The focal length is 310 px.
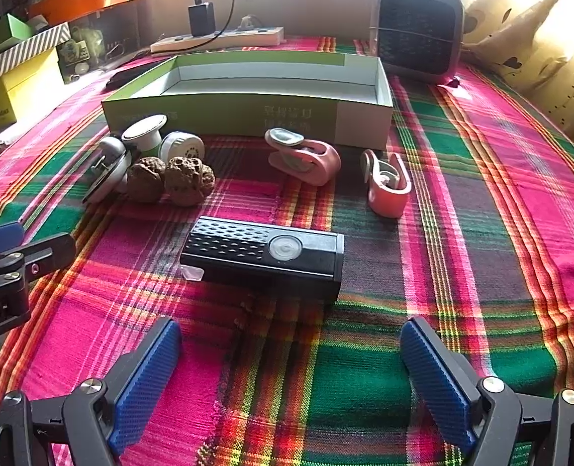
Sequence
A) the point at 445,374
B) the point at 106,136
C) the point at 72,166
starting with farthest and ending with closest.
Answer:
the point at 106,136
the point at 72,166
the point at 445,374

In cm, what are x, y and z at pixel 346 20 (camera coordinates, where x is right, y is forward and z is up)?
(12.6, 54.0, 45.6)

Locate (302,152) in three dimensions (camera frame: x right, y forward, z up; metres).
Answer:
(0.009, 0.174, 0.046)

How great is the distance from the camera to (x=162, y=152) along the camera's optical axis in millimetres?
180

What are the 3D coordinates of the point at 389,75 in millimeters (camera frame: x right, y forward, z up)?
(132, 346, 204)

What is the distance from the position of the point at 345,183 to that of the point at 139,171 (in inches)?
4.90

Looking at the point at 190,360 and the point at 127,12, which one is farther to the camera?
the point at 127,12

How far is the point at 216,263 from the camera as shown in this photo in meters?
0.118

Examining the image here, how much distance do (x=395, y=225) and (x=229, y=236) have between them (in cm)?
9.0

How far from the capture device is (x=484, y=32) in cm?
42.4

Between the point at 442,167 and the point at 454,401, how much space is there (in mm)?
179

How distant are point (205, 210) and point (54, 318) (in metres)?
0.105

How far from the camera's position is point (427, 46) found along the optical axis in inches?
11.70

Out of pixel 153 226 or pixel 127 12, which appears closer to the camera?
pixel 153 226

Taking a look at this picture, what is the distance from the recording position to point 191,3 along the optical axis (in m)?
0.559

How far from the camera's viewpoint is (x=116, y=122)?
234 millimetres

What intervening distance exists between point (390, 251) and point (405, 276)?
0.016 m

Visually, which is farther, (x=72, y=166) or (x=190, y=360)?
(x=72, y=166)

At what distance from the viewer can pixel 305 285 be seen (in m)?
0.117

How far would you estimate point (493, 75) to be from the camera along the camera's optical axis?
17.92 inches

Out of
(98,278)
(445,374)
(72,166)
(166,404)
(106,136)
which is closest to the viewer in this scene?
(445,374)

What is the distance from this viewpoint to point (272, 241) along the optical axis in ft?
0.409

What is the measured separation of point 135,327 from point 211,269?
1.79 inches
